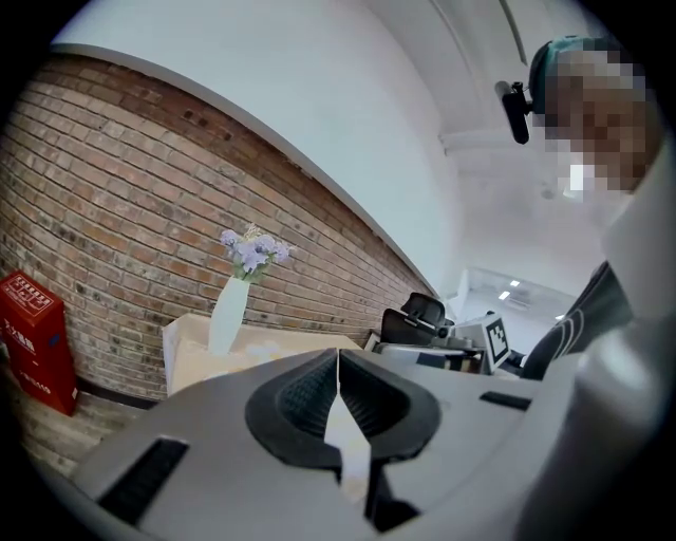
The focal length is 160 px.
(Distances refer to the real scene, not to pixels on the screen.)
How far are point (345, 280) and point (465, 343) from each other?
881mm

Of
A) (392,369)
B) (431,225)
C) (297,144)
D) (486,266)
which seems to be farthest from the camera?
(486,266)

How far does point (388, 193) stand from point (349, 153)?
35.4 centimetres

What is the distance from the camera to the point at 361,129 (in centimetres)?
64.7

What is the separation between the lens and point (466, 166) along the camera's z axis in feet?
5.331

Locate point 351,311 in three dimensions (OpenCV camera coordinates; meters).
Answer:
(0.095, 0.304, 1.156)

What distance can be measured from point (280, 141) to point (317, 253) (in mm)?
544

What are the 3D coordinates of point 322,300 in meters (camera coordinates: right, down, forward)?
(-0.094, 0.185, 0.952)

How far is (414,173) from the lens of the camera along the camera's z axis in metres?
1.030

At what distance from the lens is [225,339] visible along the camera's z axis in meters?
0.341

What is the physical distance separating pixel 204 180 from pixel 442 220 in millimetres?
2052

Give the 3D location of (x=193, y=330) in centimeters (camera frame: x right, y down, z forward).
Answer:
(-42.0, 17.5, 35.4)

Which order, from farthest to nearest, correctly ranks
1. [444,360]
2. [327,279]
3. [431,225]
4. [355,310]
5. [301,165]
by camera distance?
[431,225] > [355,310] > [327,279] > [301,165] > [444,360]

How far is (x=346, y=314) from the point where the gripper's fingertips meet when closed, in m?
1.062

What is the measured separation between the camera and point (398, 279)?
1505 mm

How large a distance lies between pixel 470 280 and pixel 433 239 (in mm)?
4103

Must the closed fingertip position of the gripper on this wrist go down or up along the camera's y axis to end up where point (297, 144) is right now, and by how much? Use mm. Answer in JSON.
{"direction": "up", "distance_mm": 524}

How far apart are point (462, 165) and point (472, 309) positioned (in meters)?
4.474

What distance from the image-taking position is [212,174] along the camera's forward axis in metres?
0.455

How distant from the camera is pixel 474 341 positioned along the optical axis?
0.532 ft

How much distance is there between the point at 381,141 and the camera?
749mm

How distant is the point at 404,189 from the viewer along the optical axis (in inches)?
38.60

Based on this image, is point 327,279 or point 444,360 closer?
point 444,360

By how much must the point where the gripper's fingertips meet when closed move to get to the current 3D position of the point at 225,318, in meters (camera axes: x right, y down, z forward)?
(-0.279, 0.063, 0.219)

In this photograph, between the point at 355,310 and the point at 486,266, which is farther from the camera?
the point at 486,266

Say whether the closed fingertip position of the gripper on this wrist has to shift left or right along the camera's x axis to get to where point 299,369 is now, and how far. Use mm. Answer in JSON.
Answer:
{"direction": "left", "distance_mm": 29}

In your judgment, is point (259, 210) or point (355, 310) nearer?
point (259, 210)
